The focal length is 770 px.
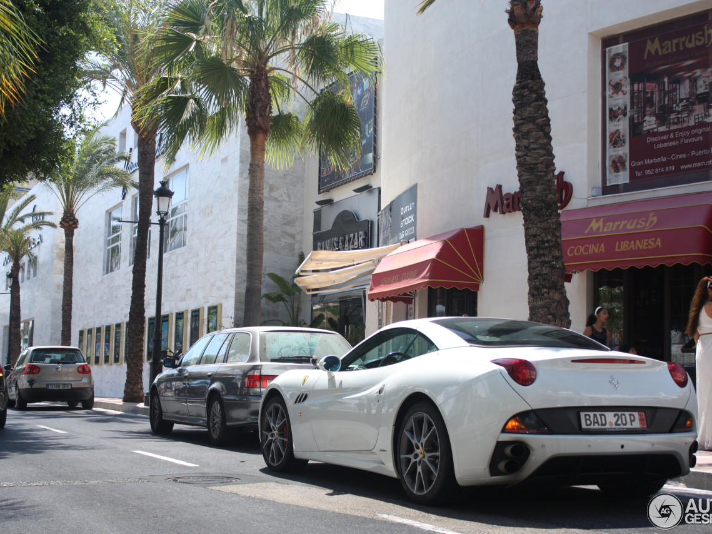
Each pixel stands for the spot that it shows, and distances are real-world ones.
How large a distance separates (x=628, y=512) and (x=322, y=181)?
2127 centimetres

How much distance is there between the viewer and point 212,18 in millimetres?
15107

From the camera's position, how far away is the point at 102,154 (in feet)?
111

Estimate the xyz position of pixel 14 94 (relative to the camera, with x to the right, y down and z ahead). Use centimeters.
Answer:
(-437, -221, 978)

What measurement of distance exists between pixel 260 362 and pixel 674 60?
8020 mm

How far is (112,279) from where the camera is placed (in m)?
39.5

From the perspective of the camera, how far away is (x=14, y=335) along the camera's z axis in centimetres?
3981

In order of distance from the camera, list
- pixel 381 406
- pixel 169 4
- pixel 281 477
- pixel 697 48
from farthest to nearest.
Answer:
pixel 169 4 > pixel 697 48 > pixel 281 477 > pixel 381 406

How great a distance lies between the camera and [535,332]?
589 cm

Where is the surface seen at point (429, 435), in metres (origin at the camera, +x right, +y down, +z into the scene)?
(0.50, 1.15, 5.27)

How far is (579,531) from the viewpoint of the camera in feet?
15.0

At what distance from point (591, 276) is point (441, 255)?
270 centimetres

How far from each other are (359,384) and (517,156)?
4.69m

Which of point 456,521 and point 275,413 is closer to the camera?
point 456,521

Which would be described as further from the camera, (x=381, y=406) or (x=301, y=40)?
(x=301, y=40)

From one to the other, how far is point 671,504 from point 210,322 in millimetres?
23016

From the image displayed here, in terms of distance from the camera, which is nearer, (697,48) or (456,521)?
(456,521)

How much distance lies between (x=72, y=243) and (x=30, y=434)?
78.7 feet

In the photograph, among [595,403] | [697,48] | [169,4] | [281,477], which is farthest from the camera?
[169,4]

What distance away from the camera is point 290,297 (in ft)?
86.0

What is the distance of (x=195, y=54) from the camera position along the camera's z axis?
50.9 ft

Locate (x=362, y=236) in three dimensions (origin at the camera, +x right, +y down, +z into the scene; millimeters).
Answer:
(199, -902, 22494)

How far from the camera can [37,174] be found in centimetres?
1435
